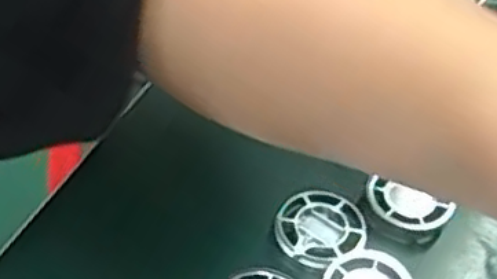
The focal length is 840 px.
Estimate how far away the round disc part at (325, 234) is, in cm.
37.0
